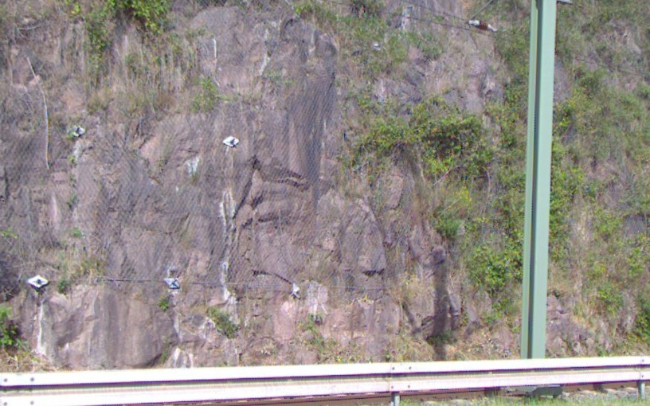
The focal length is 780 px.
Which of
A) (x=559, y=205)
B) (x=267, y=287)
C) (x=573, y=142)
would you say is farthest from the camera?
(x=573, y=142)

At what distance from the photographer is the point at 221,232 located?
1560 centimetres

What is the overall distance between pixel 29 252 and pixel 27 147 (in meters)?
1.82

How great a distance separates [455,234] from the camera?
62.0 ft

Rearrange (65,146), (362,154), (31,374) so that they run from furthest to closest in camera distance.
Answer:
(362,154) → (65,146) → (31,374)

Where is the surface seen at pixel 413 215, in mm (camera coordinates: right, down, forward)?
(2044, 292, 18366)

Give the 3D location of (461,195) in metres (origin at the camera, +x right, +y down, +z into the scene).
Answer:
(3.28, -0.14, 19.21)

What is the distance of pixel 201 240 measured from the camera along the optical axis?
15.3m

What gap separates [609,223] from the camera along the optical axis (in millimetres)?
23311

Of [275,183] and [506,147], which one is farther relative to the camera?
[506,147]

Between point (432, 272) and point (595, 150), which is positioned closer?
point (432, 272)

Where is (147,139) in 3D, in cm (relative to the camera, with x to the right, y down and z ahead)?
(-339, -115, 1508)

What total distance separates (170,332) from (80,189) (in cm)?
303

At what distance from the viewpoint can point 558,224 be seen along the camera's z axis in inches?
826

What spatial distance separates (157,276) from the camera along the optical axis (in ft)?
47.4

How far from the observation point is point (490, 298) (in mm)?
19384

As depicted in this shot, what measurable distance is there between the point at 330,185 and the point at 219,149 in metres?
2.71

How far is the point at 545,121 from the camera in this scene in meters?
11.0

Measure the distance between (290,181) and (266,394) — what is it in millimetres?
6845

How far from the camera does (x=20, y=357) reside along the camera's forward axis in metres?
2.81

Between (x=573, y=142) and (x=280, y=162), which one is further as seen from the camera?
(x=573, y=142)

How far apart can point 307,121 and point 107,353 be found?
1412 centimetres

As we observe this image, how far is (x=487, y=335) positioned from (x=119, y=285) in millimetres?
9287
